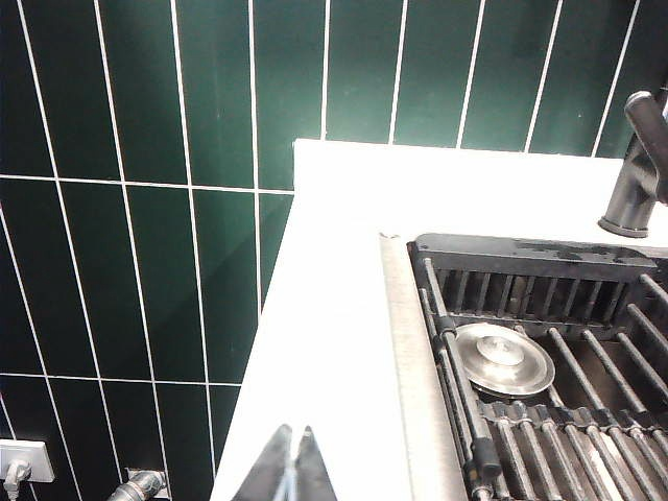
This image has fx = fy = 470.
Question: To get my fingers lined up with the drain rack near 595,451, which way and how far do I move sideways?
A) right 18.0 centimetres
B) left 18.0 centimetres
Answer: A

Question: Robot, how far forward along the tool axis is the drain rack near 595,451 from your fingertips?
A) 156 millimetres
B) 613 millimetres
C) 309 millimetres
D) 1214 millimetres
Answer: A

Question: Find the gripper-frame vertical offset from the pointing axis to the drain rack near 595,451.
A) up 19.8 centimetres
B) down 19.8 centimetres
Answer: B

